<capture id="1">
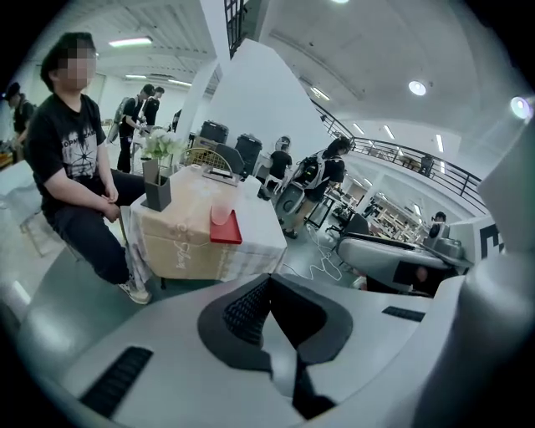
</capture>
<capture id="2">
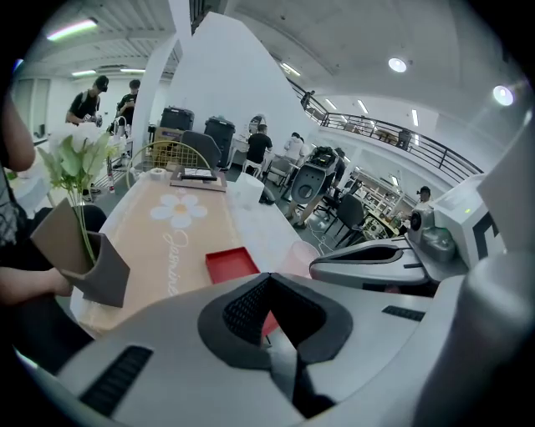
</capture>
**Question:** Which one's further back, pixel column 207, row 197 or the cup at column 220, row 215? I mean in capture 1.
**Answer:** Pixel column 207, row 197

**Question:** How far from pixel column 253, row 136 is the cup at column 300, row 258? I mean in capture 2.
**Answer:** 287.5 cm

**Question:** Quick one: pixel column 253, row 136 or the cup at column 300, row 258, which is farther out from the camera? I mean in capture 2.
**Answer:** Pixel column 253, row 136

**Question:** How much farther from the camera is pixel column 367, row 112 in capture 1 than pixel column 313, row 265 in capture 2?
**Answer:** 280.9 cm

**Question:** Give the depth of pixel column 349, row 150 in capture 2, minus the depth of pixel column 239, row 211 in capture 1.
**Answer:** 331.1 cm

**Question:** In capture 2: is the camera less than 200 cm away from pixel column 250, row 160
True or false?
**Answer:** False

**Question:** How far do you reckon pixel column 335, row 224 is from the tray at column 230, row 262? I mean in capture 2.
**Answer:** 285.8 cm

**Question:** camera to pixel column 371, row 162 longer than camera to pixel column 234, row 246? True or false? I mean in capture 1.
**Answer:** True

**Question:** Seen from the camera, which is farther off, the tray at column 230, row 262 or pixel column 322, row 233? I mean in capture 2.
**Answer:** Pixel column 322, row 233

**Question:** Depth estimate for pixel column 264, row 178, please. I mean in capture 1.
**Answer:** 354.4 cm

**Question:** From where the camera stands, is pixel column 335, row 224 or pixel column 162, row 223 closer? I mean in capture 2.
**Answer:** Pixel column 162, row 223

